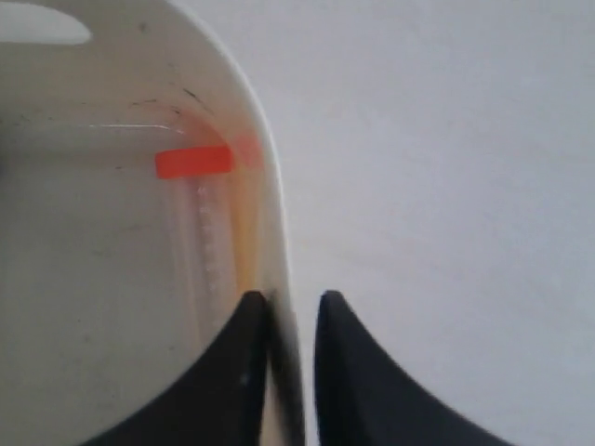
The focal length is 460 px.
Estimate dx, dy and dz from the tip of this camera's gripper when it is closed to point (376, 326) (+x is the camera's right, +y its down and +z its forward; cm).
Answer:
(4.3, 3.4, 12.4)

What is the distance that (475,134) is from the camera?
24.8 centimetres

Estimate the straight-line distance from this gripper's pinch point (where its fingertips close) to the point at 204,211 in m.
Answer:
0.126

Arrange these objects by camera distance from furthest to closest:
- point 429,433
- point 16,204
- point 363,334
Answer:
point 16,204 → point 363,334 → point 429,433

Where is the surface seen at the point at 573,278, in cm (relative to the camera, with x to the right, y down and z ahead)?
(15.1, 4.1, 25.2)

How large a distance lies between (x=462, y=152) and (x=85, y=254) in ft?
0.655

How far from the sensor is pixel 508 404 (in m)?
0.249

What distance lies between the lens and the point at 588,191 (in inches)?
9.95

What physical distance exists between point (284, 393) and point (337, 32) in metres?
0.190

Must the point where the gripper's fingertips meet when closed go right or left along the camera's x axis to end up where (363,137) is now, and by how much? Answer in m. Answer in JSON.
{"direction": "right", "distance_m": 0.036}

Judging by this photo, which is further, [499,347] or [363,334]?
[499,347]

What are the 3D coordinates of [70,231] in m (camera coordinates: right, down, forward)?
(-0.108, 0.014, 0.222)

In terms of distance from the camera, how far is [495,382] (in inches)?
9.79

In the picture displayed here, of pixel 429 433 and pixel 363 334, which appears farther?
pixel 363 334

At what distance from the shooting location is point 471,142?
24.8 centimetres

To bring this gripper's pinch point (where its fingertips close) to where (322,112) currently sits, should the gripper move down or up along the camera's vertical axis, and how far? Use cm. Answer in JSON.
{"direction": "up", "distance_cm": 8.0}

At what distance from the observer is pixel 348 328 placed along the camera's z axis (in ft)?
0.315

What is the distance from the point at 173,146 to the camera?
22.6 centimetres

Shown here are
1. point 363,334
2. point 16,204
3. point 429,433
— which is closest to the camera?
point 429,433

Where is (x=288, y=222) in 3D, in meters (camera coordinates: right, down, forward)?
(-0.004, 0.010, 0.239)

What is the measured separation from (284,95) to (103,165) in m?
0.096

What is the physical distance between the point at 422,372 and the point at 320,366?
0.524ft

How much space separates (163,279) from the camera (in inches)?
9.04

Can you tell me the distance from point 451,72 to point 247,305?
0.192 metres

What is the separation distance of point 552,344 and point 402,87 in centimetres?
16.1

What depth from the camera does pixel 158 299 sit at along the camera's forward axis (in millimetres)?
229

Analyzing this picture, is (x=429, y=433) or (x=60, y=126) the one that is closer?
(x=429, y=433)
